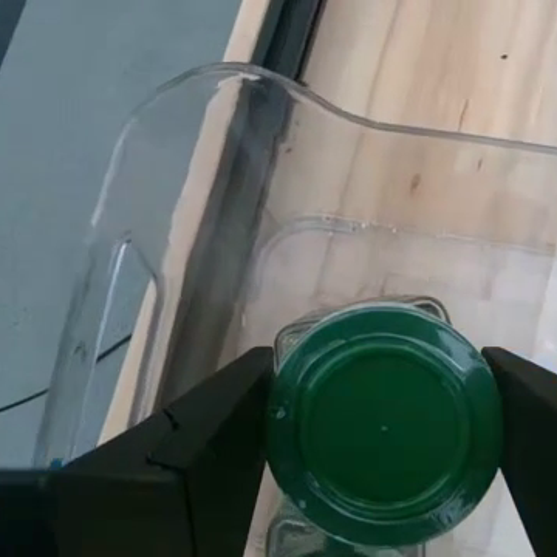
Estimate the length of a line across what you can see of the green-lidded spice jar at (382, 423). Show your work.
Physical size ~ 4.2 cm
Opposite edges: (268, 423), (502, 423)
Size in the image = 502 - 268 = 234 px
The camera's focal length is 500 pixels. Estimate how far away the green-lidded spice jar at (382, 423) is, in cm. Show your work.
Distance from the camera = focal length * physical size / size in the image = 500 * 4.2 / 234 = 9.0 cm
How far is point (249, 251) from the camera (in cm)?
22.1
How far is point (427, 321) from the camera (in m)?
0.09
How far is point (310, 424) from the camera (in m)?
0.09
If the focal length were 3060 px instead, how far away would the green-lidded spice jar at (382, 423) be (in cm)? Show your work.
Distance from the camera = focal length * physical size / size in the image = 3060 * 4.2 / 234 = 54.9 cm
